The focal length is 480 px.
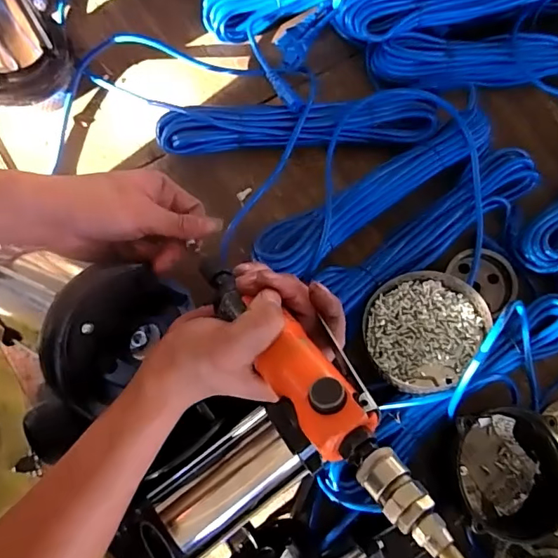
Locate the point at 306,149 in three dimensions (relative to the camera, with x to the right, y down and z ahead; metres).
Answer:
(0.037, -0.171, 0.636)

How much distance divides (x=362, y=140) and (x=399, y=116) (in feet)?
0.182

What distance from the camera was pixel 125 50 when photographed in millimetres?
660

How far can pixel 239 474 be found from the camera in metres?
0.460

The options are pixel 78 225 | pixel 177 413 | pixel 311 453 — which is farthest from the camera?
pixel 311 453

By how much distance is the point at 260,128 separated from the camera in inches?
23.66

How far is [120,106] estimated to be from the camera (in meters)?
0.641

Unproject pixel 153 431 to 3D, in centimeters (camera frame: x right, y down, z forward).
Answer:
(-8.1, 9.9, 30.8)

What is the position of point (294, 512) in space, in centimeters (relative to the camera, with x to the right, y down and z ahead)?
(1.7, 25.8, 51.7)

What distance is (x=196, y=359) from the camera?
0.926ft

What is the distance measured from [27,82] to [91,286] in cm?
36.3

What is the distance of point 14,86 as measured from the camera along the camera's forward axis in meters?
0.576

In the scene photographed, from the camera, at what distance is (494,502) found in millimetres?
499

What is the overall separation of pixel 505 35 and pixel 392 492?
2.205ft

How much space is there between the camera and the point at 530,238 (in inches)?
22.51

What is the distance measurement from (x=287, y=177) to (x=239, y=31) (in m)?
0.221

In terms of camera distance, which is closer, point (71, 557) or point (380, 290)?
point (71, 557)

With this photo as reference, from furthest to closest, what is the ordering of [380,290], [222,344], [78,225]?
[380,290]
[78,225]
[222,344]

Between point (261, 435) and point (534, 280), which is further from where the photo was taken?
point (534, 280)

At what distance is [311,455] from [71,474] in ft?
0.737

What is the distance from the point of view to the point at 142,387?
0.305 meters

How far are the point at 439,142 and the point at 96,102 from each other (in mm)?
447

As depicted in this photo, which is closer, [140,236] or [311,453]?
[140,236]
